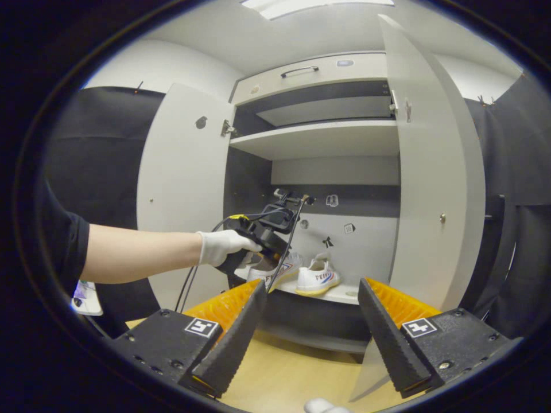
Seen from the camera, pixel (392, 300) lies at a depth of 3.4 in.
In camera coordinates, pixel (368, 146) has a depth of 18.6 in.
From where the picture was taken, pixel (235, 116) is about 21.6 in away.
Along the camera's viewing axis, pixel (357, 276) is 23.0 in out.
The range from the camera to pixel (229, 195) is 22.9 in.
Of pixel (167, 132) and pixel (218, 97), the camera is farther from pixel (218, 97).
